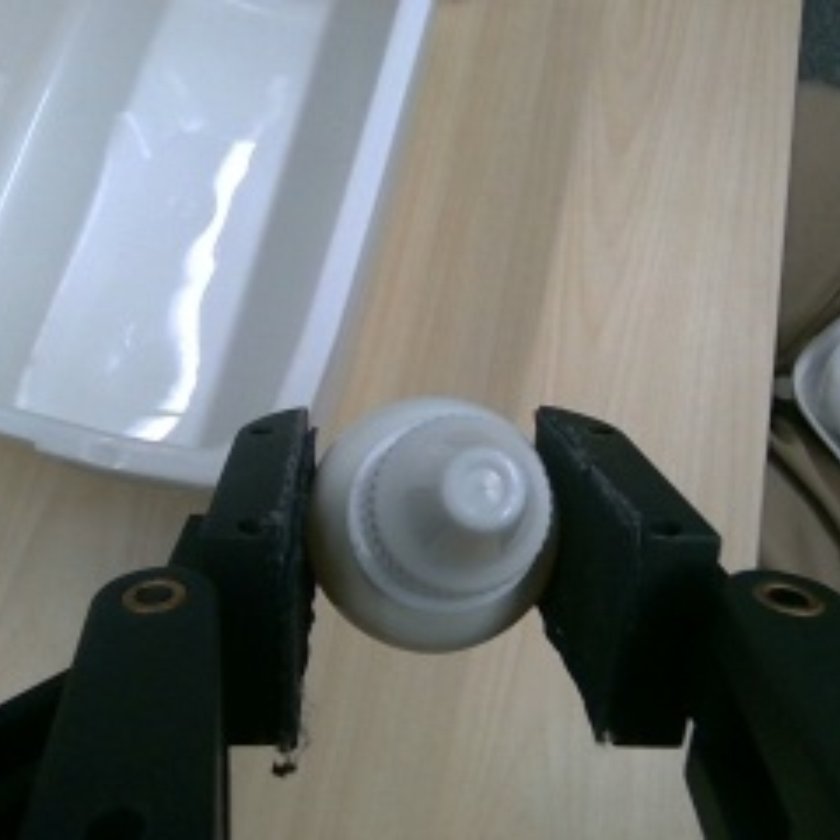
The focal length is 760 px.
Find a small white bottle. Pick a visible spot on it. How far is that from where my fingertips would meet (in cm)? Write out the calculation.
Where the fingertips would meet: at (422, 471), depth ≈ 11.4 cm
Small white bottle: at (432, 516), depth ≈ 8.1 cm
Ahead = object depth - fingertip depth = 8.1 - 11.4 = -3.3 cm
Right of the fingertips ≈ -0.2 cm
Down from the fingertips ≈ 0.3 cm
Straight-line distance = sqrt(ahead^2 + right^2 + down^2) = sqrt((-3.3)^2 + (-0.2)^2 + 0.3^2) = 3.3 cm
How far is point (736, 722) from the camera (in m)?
0.068
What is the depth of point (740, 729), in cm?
6.8
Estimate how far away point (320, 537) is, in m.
0.091
